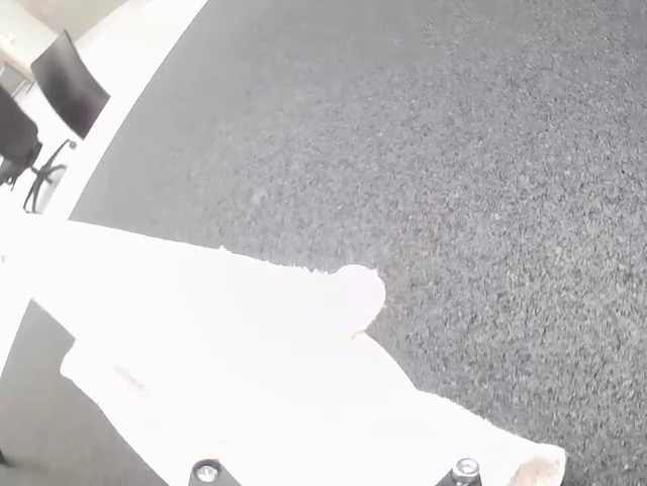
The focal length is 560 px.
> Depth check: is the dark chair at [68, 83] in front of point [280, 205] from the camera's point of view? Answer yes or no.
no
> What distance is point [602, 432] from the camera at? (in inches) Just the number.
7.3
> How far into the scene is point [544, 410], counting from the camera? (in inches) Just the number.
8.2
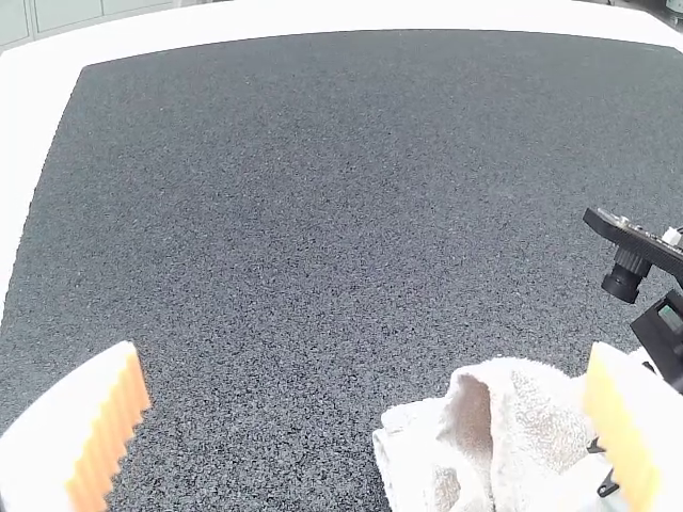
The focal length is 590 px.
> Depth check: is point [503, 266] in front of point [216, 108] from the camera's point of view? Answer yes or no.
yes
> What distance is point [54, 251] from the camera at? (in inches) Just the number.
15.3
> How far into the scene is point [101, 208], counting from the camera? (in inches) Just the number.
16.8
